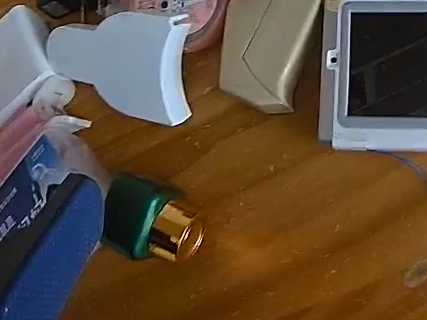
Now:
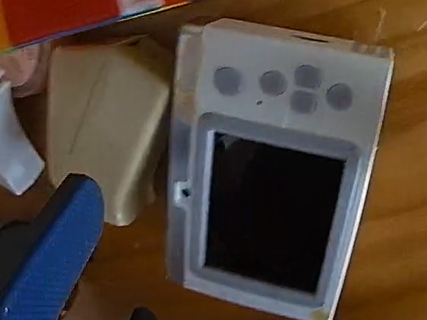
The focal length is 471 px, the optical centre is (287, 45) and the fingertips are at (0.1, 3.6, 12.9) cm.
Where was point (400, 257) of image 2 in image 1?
out of view
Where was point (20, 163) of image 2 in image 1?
[178, 98]
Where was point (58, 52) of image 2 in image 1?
[234, 0]
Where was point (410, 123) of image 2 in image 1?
out of view
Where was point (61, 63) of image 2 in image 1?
[237, 5]
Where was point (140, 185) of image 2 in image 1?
[301, 64]
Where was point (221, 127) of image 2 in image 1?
[355, 9]
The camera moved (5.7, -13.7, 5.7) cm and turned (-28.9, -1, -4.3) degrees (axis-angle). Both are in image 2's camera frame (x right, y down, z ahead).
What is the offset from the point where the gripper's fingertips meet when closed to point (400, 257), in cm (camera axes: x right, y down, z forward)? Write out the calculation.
Same point in image 1: out of view, so can't triangulate
Depth by eye ≈ 14.4 cm
Right of the camera ≈ 3.8 cm
Down from the camera ≈ 7.1 cm
Offset = (right, down, depth) − fingertips = (3.8, 7.1, 14.4) − (0.1, 3.6, 12.9) = (3.7, 3.5, 1.5) cm
Between the fingers? no
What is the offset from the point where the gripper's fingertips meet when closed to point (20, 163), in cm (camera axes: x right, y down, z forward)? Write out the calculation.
Same point in image 1: (178, 98)
Lens distortion: large, but it mostly cancels out here
With the camera's turn undone = (178, 98) rotated by (28.9, 1, 4.3) degrees = (184, -159)
Disparity in y = -159 − 163 = -322 px
Pixels from centre = -159 − 45 = -204 px
Depth = (focal length × move down − pixels from centre × move ahead) ÷ disparity = (471 × (-13.7) − (-204) × 5.7) ÷ (-322) = (-6452.7 − (-1162.8)) ÷ (-322) = -5289.9 ÷ (-322) = 16.4 cm
Right of the camera ≈ -10.8 cm
Down from the camera ≈ 4.8 cm
Offset = (right, down, depth) − fingertips = (-10.8, 4.8, 16.4) − (0.1, 3.6, 12.9) = (-10.9, 1.2, 3.5) cm
Between the fingers? no
